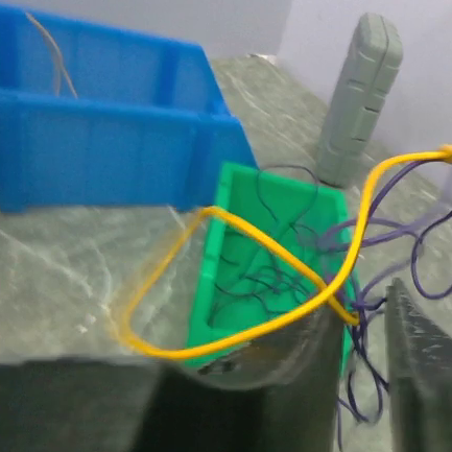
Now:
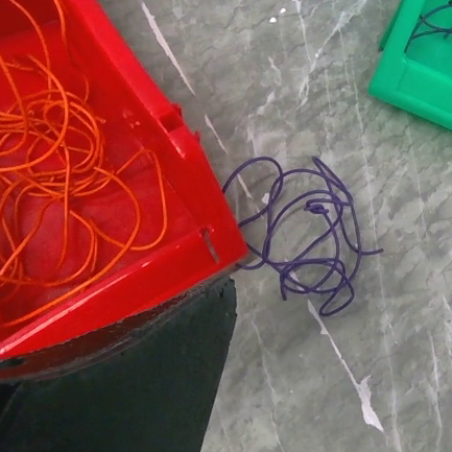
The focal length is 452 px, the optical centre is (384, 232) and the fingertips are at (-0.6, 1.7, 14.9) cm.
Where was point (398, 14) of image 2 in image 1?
[196, 294]
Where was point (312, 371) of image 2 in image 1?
out of view
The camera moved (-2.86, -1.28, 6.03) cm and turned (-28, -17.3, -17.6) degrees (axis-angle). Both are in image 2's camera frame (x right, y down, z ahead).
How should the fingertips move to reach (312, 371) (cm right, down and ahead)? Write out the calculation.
Same point in image 1: out of view, so can't triangulate
Depth ≈ 25.6 cm
Right of the camera = (x - centre x) * depth / focal length = (312 - 384) * 25.6 / 452 = -4.1 cm
Down from the camera = (y - centre y) * depth / focal length = (371 - 232) * 25.6 / 452 = 7.9 cm
From the fingertips = (right, down, depth) - fingertips = (-4.1, 7.9, 25.6) - (-0.6, 1.7, 14.9) = (-3.5, 6.2, 10.7) cm
Would the fingertips close on that exact spot? no
